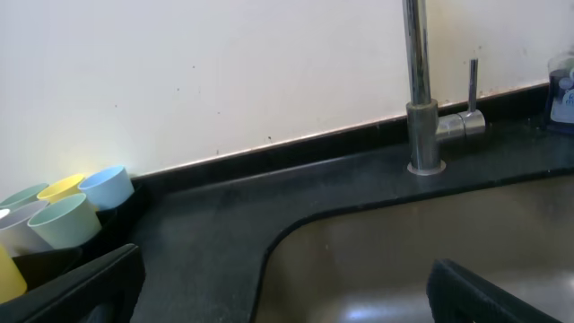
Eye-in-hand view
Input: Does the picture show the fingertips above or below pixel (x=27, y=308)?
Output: Above
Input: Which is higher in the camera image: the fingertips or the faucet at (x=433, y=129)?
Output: The faucet at (x=433, y=129)
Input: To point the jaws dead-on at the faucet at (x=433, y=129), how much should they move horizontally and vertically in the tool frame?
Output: Right 185 mm and down 63 mm
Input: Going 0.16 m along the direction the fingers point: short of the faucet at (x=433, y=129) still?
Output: Yep
